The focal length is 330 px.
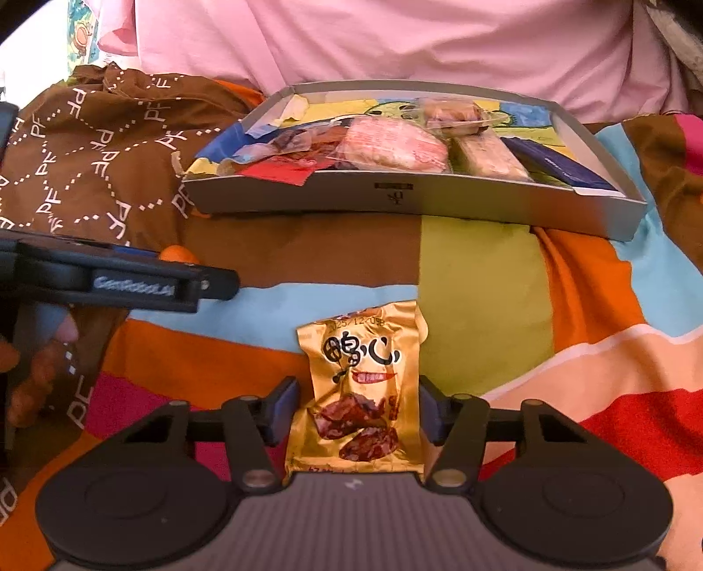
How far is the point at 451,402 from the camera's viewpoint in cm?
9.9

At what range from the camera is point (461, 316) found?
0.165 metres

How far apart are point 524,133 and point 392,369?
31.9 centimetres

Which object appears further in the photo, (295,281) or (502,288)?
(295,281)

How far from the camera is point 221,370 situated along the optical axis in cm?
16.0

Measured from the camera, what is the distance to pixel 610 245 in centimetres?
17.1

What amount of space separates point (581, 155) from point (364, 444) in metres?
0.324

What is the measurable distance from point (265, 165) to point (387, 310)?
0.141 meters

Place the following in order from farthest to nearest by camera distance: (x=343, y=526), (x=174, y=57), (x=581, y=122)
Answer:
(x=174, y=57)
(x=581, y=122)
(x=343, y=526)

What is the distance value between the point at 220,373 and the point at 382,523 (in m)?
0.137

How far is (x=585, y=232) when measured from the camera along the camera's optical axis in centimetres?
17.7

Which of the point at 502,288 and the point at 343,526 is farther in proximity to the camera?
the point at 502,288

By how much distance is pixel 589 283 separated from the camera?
15.3 centimetres

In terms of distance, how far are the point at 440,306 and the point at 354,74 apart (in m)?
0.344

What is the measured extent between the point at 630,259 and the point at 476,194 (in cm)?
11.8

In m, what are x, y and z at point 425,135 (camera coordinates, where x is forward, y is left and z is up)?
(0.207, -0.051, 0.122)

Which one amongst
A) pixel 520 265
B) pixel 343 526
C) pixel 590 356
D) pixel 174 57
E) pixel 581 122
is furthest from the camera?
pixel 174 57

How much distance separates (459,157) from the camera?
0.213 meters

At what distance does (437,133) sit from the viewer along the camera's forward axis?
21.2 cm

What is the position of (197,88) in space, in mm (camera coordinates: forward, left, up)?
(279, 180, 248)

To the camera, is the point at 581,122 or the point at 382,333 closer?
the point at 382,333

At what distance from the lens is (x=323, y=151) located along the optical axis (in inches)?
8.26

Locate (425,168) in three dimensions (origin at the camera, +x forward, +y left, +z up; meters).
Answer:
(0.189, -0.044, 0.086)
